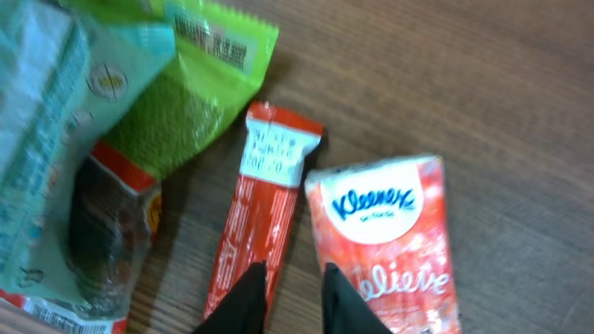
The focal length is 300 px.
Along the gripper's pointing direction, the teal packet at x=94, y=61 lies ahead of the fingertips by 0.035 m.
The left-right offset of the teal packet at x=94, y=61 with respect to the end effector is 0.068 m left.
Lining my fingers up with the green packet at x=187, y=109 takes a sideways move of 0.045 m left.
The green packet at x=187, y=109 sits 0.127 m from the camera.
